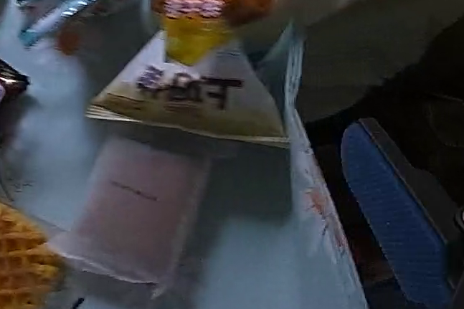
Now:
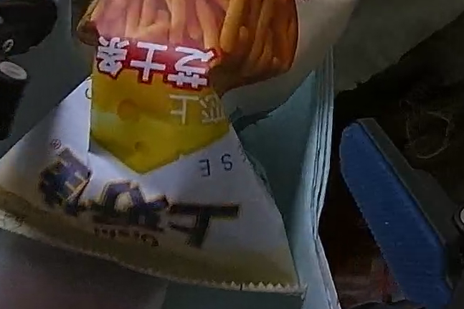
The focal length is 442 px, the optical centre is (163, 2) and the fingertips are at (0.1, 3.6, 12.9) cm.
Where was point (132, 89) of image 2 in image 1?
[184, 23]
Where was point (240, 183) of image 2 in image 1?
[241, 67]
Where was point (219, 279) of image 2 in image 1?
[239, 133]
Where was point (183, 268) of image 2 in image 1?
[218, 127]
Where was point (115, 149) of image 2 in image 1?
[177, 56]
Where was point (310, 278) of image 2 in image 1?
[292, 136]
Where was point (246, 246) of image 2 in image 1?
[250, 107]
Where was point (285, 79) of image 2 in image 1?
[267, 20]
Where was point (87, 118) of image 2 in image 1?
[162, 44]
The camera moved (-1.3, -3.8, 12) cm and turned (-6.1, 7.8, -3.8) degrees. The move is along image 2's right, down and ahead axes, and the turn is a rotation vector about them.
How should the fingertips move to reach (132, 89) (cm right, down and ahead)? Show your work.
Match in image 1: (184, 23)
Lens distortion: small
Without the rotation = (184, 23) rotated by (6.1, -7.8, 3.8) degrees = (124, -25)
Disparity in y = -25 − 89 = -114 px
Pixels from centre = -25 − 2 = -27 px
Depth = (focal length × move down − pixels from centre × move ahead) ÷ disparity = (442 × (-3.8) − (-27) × 12) ÷ (-114) = (-1679.6 − (-324)) ÷ (-114) = -1355.6 ÷ (-114) = 11.9 cm
Right of the camera = (x − centre x) × depth ÷ focal length = (132 − 163) × 11.9 ÷ 442 = -0.8 cm
Down from the camera = (y − centre y) × depth ÷ focal length = (89 − 2) × 11.9 ÷ 442 = 2.3 cm
From the fingertips = (right, down, depth) − fingertips = (-0.8, 2.3, 11.9) − (0.1, 3.6, 12.9) = (-0.9, -1.3, -1.0) cm
Between the fingers? maybe
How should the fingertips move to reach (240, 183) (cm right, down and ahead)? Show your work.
Match in image 1: (241, 67)
Lens distortion: large, but it mostly cancels out here
Without the rotation = (241, 67) rotated by (6.1, -7.8, 3.8) degrees = (177, 22)
Disparity in y = 22 − 183 = -161 px
Pixels from centre = 22 − 2 = 20 px
Depth = (focal length × move down − pixels from centre × move ahead) ÷ disparity = (442 × (-3.8) − 20 × 12) ÷ (-161) = (-1679.6 − 240) ÷ (-161) = -1919.6 ÷ (-161) = 11.9 cm
Right of the camera ≈ 2.2 cm
Down from the camera ≈ 5.2 cm
From the fingertips = (right, down, depth) − fingertips = (2.2, 5.2, 11.9) − (0.1, 3.6, 12.9) = (2.1, 1.6, -1.0) cm
Between the fingers? maybe
